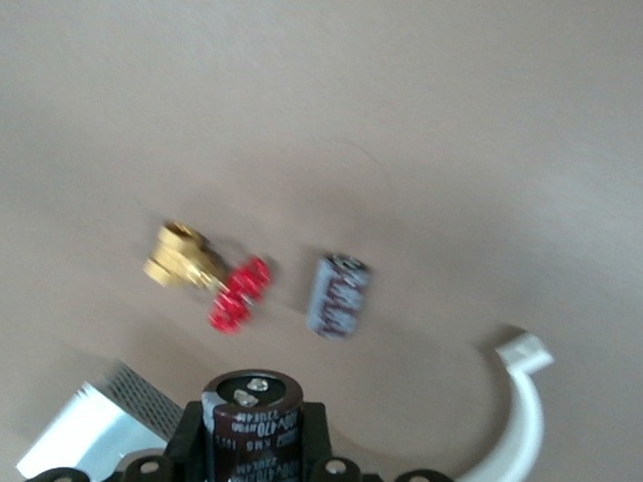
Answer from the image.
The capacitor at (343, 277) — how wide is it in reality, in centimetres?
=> approximately 3.2 cm
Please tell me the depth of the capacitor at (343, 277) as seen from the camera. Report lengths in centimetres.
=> approximately 29.0 cm
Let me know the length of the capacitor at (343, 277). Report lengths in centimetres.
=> approximately 5.3 cm
